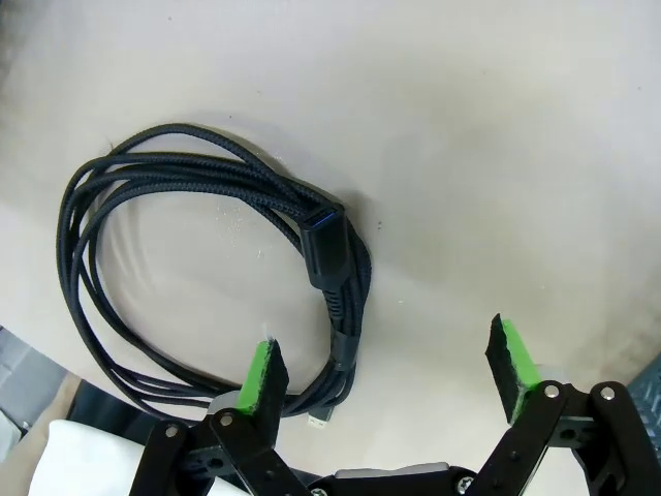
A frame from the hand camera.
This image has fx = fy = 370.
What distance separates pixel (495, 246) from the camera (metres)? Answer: 0.160 meters
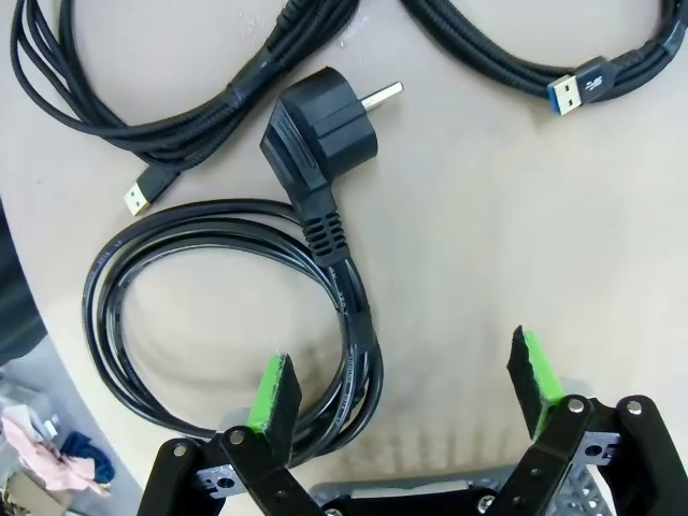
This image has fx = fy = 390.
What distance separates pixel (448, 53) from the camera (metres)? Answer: 0.138 meters
